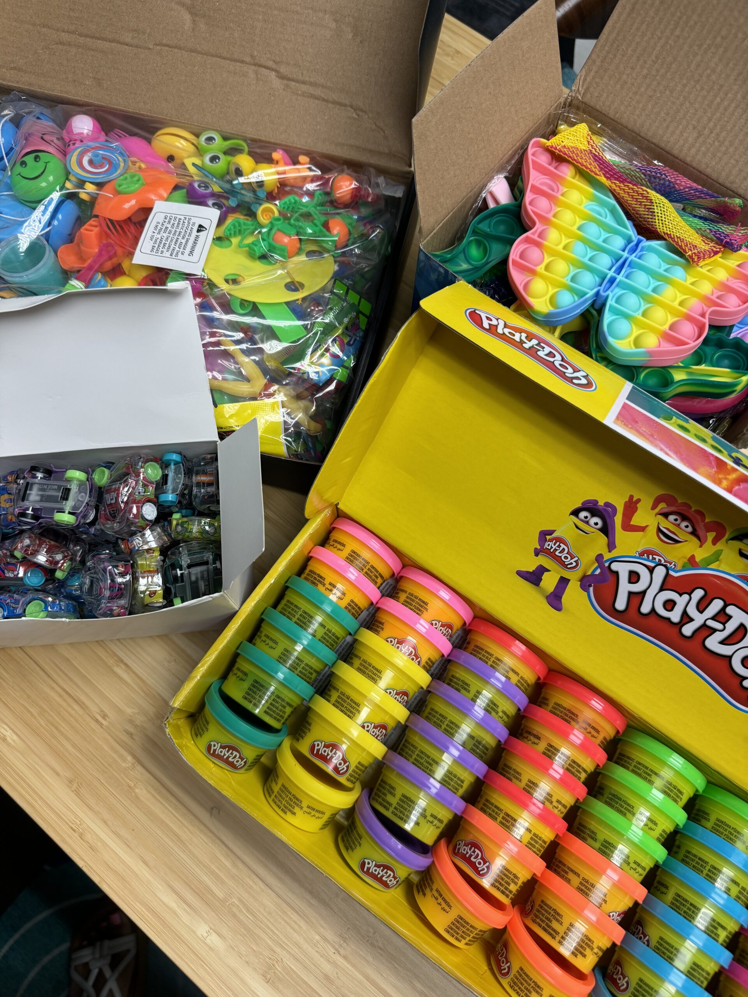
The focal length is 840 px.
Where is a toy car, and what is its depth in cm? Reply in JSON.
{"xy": [54, 497], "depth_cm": 45.2}
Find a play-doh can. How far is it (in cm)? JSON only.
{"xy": [456, 902], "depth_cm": 39.1}
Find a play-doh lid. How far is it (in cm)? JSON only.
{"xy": [687, 930], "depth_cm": 39.1}
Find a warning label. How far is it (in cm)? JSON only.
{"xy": [177, 236], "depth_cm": 50.3}
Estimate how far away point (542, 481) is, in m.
0.435
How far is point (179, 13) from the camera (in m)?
0.520
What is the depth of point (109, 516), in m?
0.460
